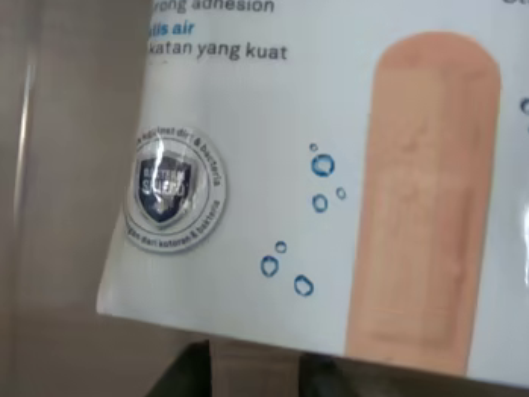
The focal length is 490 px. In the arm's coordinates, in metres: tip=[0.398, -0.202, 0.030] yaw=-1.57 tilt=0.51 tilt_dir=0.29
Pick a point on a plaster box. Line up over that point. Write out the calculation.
Plaster box: at (349, 147)
Spot straight below the gripper: (276, 324)
Offset right in the image: about 0.017 m
Offset up in the image: about 0.040 m
Image right, in the arm's axes = (cos(yaw), sin(yaw)) = (cos(-1.57), sin(-1.57)) = (0.001, -1.000)
Image up, in the arm's axes = (-sin(yaw), cos(yaw)) = (1.000, 0.001)
Move = offset right * image right + offset up * image up = 0.017 * (0.001, -1.000) + 0.040 * (1.000, 0.001) = (0.040, -0.017) m
Goal = tip + move = (0.398, -0.202) + (0.040, -0.017) = (0.438, -0.219) m
Distance to move = sqrt(0.040^2 + (-0.017)^2) = 0.043 m
Lined up already (within 0.02 m)? 0.043 >= 0.02, so no
